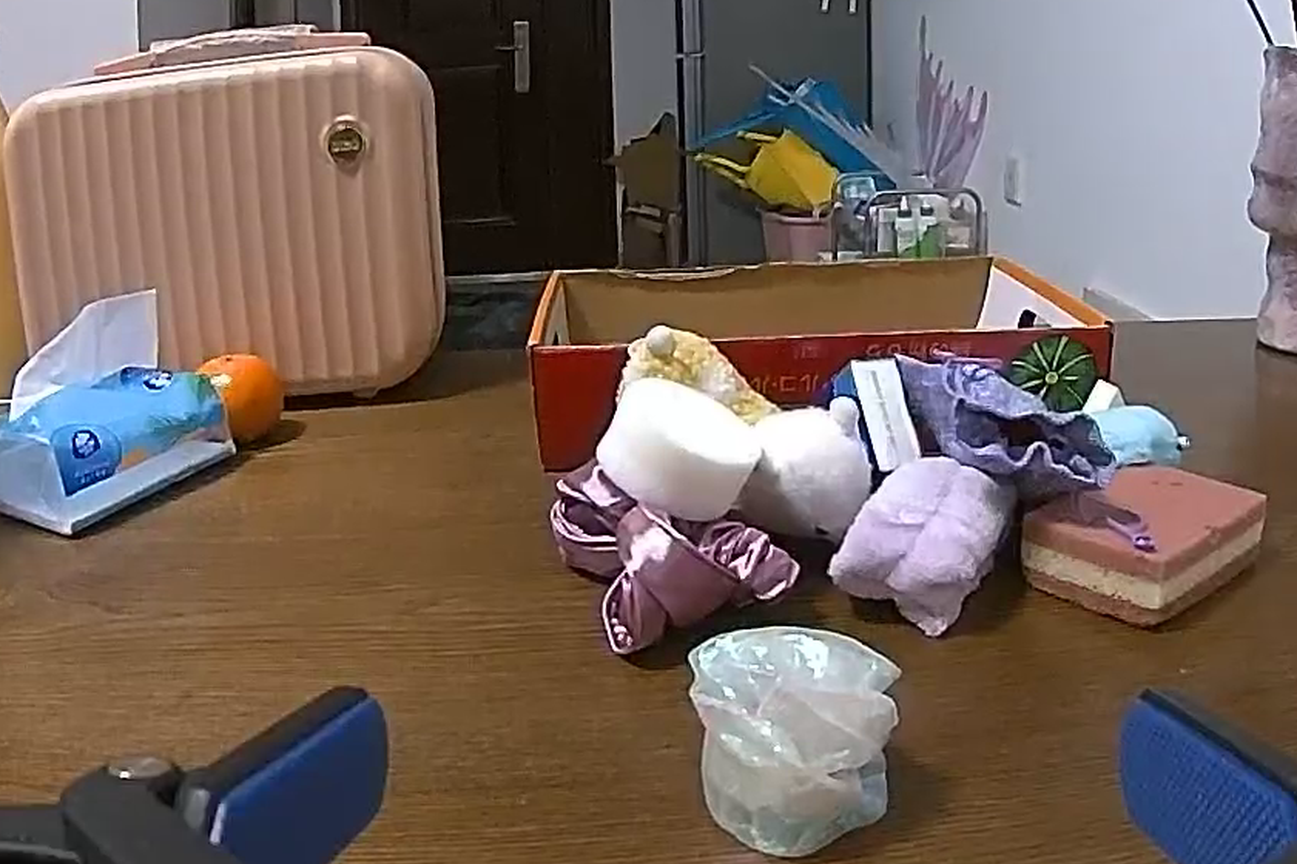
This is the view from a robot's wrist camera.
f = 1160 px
Looking through the camera, the satin scrunchie seen at [665, 567] is about 41.8 cm away.
For the crumpled plastic bag seen at [796, 736], the width is 5.3 cm.
Comparing the crumpled plastic bag seen at [796, 736] and the wooden counter seen at [303, 590], the more distant object is the wooden counter.
